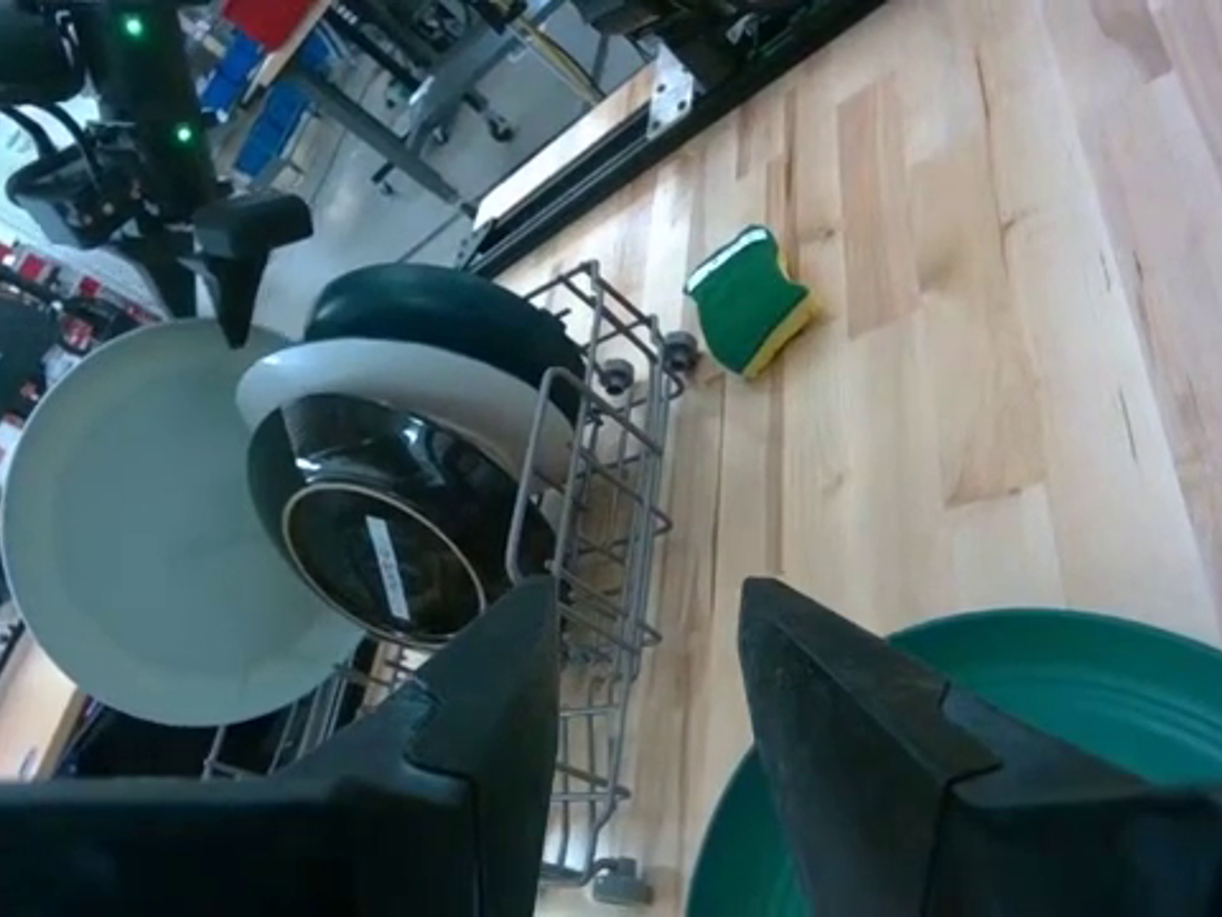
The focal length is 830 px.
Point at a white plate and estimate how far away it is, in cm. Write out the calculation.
Pixel: (176, 620)
Edge pixels: (113, 342), (216, 725)
Span in pixels = sqrt((216 - 113)^2 + (725 - 342)^2) = 397 px
Real span ≈ 25.8 cm
Depth = focal length * real span / span in pixels = 830 * 25.8 / 397 = 53.9 cm
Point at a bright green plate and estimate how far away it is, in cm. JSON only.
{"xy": [1111, 683], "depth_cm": 28.6}
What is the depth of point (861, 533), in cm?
40.2
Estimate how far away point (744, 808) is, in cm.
34.7
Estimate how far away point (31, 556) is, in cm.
50.7
